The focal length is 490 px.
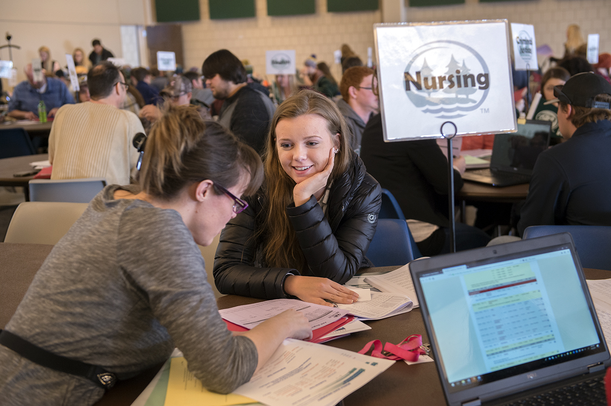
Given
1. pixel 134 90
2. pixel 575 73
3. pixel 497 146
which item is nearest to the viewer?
pixel 497 146

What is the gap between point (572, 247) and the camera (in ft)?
3.04

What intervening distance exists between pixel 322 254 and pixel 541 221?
127cm

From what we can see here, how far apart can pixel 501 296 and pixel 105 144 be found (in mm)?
2622

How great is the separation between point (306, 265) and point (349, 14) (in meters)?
10.9

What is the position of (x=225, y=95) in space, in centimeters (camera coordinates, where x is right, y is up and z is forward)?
(-64, 86, 396)

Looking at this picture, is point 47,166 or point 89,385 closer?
point 89,385

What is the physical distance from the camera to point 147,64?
13.1 m

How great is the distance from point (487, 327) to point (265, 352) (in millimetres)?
399

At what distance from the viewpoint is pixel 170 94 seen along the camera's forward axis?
4.38 meters

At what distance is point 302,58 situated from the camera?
468 inches

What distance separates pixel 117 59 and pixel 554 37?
9339 mm

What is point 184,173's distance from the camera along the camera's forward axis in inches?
36.4

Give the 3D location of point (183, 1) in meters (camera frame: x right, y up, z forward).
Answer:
(-3.02, 4.99, 12.23)

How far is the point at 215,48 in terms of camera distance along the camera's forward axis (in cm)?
1240

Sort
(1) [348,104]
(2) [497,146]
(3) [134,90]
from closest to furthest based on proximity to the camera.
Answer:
(2) [497,146] < (1) [348,104] < (3) [134,90]

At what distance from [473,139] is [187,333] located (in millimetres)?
3591

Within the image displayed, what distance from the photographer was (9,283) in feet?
4.85

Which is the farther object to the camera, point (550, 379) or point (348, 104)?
point (348, 104)

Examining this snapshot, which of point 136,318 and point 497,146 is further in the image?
point 497,146

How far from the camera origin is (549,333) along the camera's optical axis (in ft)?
2.81

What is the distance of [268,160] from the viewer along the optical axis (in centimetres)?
174

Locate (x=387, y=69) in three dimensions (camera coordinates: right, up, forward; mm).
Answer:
(292, 477, 1761)
